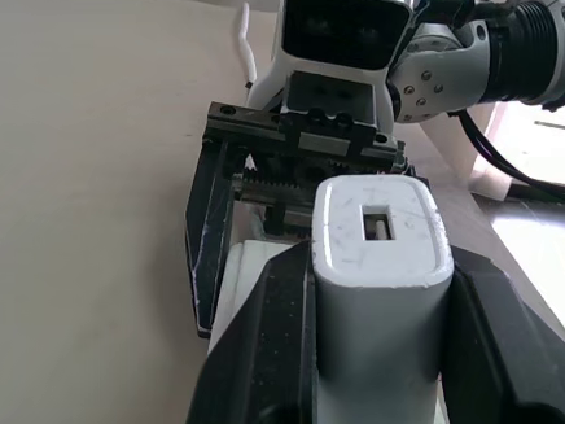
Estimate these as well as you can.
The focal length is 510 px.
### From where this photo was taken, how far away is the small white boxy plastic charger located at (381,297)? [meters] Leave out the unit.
0.077

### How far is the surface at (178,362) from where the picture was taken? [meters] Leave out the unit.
0.157

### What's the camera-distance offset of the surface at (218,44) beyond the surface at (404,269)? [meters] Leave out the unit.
0.405

